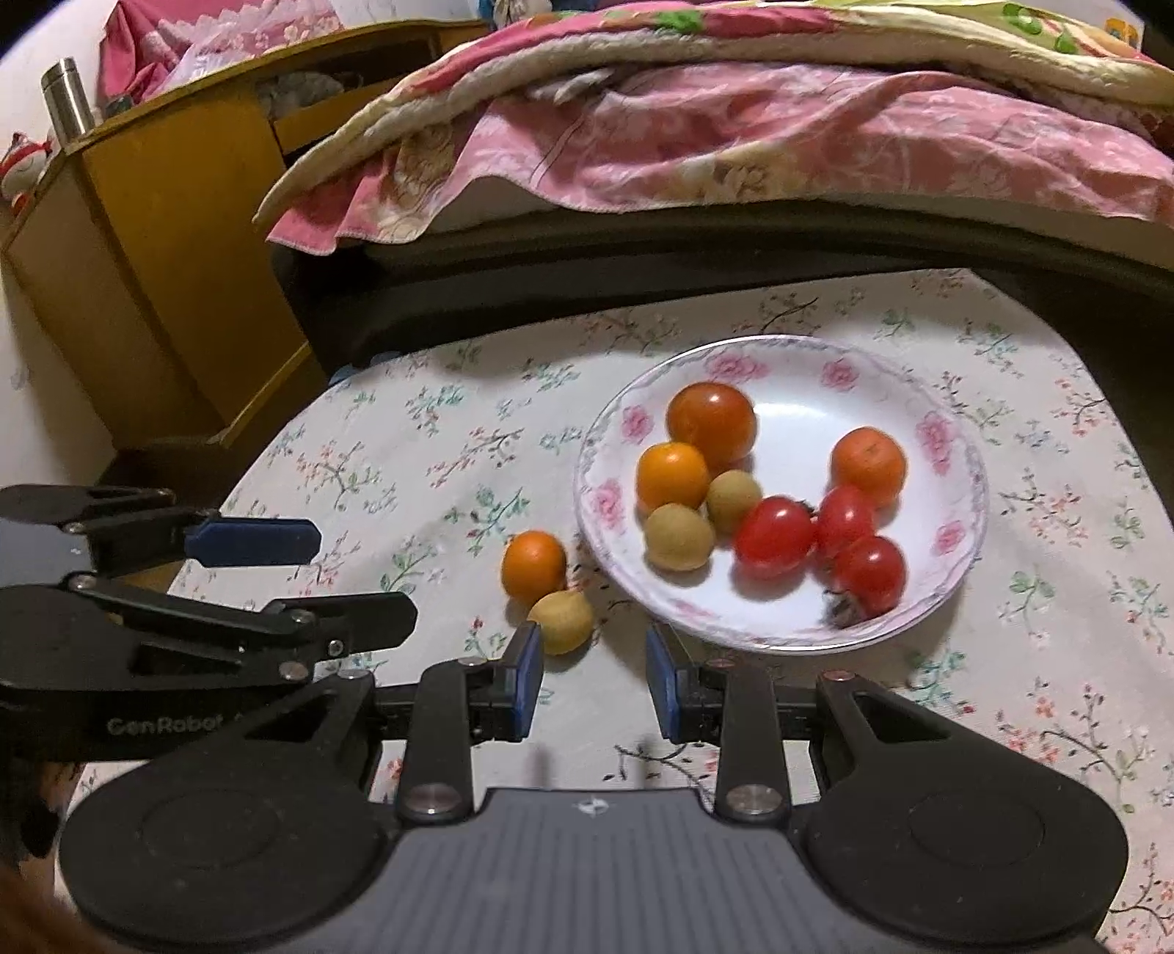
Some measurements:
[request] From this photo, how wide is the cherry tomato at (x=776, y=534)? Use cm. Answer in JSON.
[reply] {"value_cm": 2.8}
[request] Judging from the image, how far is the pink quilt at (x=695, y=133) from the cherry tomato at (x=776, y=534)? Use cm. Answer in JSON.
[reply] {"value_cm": 25.0}
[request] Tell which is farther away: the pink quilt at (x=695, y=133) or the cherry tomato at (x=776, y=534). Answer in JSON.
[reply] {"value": "pink quilt"}
